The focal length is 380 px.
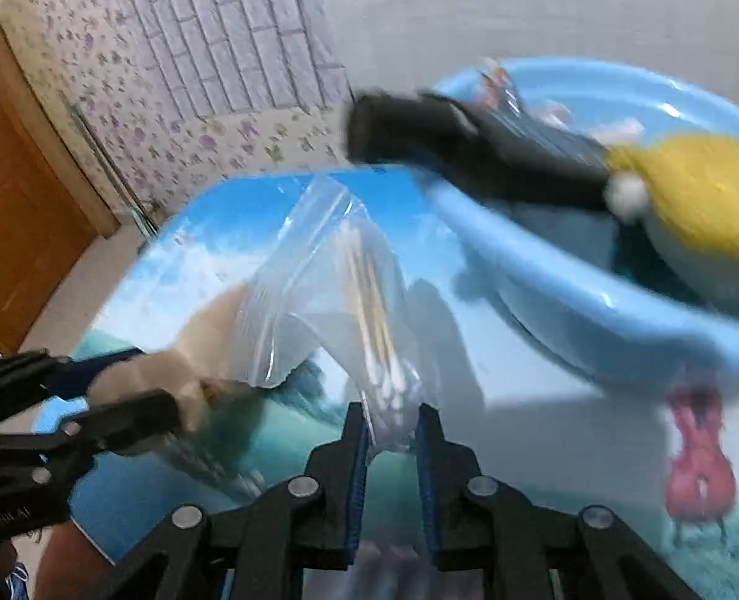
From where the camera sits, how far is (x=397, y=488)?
14.6 cm

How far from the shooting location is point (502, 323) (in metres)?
0.188

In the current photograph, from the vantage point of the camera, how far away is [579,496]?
12.3 cm

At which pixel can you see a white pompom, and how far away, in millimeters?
(628, 197), 96 millimeters

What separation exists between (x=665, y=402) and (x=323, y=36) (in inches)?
30.97

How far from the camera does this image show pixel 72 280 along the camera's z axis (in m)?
1.545

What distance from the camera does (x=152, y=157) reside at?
1.146 m

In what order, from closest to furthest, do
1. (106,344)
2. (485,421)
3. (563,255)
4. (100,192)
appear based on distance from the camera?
(563,255), (485,421), (106,344), (100,192)

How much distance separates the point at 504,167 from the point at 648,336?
0.185 ft

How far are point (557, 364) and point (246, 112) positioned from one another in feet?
3.120

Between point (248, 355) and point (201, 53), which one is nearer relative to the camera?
point (248, 355)

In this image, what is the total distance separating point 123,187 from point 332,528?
139.3 cm

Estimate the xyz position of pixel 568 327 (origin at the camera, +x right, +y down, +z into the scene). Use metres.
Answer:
(0.069, 0.009, 0.120)

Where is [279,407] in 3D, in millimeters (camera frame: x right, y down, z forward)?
(-47, 54, 186)

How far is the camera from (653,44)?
0.371 metres

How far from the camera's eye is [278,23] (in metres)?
0.621

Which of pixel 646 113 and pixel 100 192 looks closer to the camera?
pixel 646 113

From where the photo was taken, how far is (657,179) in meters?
0.087
